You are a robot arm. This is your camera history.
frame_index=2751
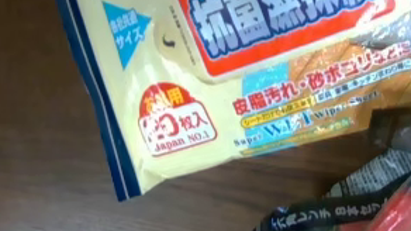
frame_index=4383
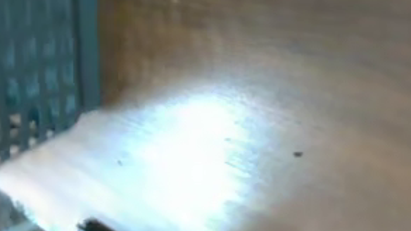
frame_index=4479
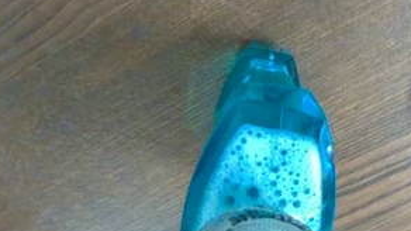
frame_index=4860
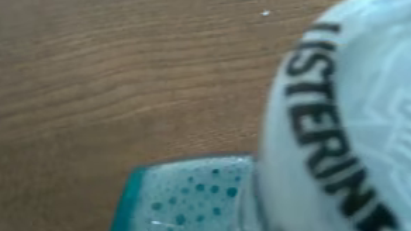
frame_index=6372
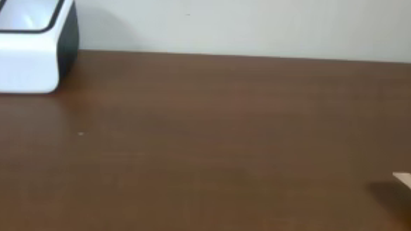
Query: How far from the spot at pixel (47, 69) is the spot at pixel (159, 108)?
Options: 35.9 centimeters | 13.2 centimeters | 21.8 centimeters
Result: 13.2 centimeters
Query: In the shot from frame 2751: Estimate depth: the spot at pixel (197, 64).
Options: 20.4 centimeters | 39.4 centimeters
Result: 20.4 centimeters
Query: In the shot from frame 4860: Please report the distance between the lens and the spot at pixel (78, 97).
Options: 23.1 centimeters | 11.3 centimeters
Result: 23.1 centimeters
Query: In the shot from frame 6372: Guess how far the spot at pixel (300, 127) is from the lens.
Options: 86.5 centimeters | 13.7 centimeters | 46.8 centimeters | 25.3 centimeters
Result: 46.8 centimeters
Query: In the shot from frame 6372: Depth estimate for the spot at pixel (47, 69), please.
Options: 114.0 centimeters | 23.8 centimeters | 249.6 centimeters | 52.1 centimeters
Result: 52.1 centimeters
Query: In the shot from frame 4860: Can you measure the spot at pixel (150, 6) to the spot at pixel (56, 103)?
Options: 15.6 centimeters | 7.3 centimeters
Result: 7.3 centimeters
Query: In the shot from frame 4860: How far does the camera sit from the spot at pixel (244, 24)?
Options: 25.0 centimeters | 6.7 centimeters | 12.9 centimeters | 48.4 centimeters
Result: 25.0 centimeters
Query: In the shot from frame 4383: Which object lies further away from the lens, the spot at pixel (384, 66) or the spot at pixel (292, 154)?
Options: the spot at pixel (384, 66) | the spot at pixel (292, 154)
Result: the spot at pixel (292, 154)
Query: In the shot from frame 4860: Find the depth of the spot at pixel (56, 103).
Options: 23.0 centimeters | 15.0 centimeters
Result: 23.0 centimeters
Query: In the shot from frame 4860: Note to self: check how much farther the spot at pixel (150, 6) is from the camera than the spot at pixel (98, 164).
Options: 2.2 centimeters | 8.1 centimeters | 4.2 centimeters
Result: 4.2 centimeters
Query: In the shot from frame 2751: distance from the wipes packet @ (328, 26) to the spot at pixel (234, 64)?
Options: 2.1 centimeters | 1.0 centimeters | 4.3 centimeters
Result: 4.3 centimeters
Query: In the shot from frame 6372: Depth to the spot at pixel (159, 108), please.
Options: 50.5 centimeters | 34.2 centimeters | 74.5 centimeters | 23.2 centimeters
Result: 50.5 centimeters
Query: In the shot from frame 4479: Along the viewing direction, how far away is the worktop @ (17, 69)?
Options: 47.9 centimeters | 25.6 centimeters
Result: 25.6 centimeters
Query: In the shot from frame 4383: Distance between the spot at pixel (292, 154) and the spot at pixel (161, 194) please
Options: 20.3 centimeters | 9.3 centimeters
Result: 20.3 centimeters
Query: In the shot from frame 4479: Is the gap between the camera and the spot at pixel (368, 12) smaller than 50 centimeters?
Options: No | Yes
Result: Yes
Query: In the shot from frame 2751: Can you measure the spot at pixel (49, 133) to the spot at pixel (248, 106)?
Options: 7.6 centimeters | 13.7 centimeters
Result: 13.7 centimeters
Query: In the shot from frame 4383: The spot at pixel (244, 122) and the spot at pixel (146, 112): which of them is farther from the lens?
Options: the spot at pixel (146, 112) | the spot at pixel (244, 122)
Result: the spot at pixel (146, 112)
